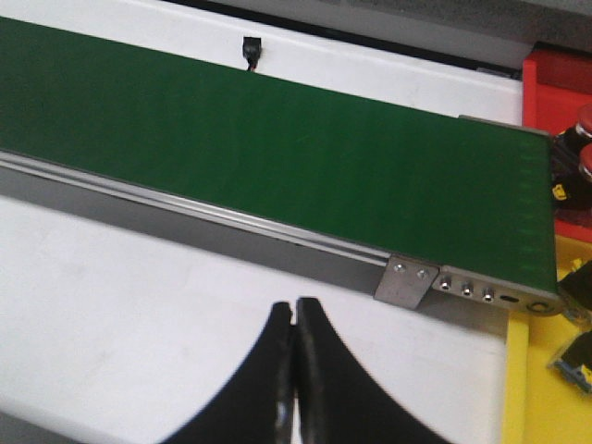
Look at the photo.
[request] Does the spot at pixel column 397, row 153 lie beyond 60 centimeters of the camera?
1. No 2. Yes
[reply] 1
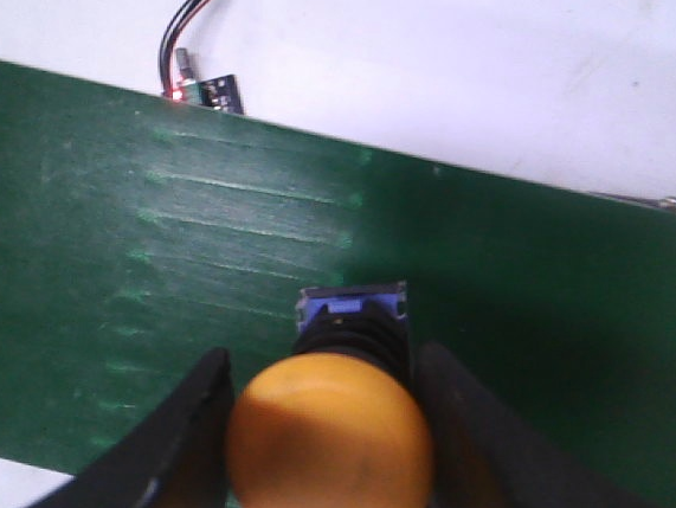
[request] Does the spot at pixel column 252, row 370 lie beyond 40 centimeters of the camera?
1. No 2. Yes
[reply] 1
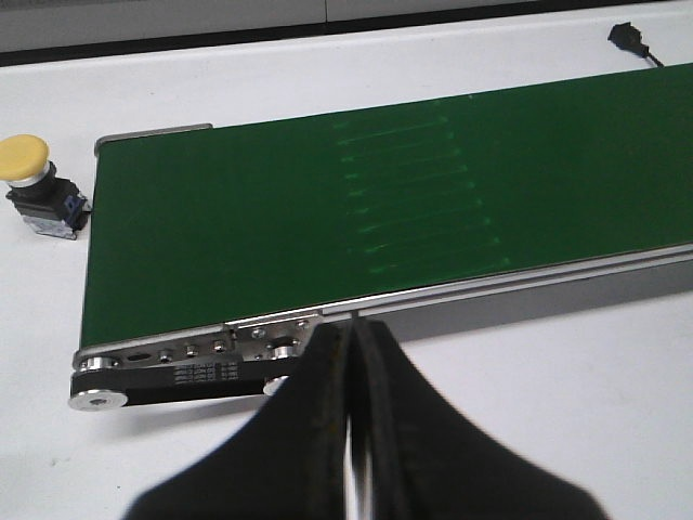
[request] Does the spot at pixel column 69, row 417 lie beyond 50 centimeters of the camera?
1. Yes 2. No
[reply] 2
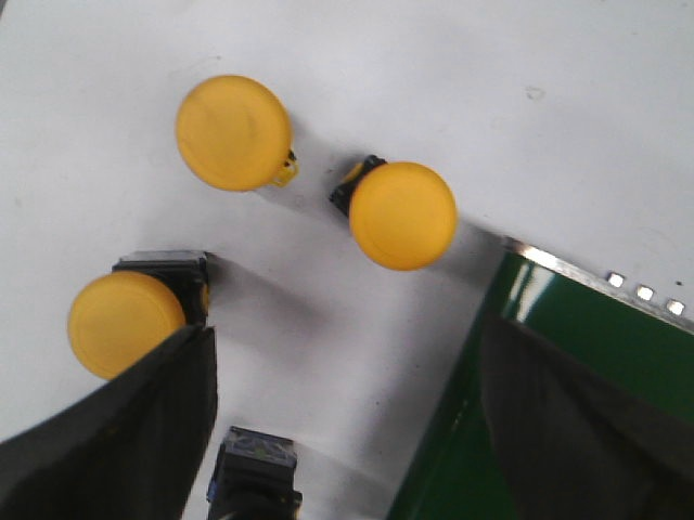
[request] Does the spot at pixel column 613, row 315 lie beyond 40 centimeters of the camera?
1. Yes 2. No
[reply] 2
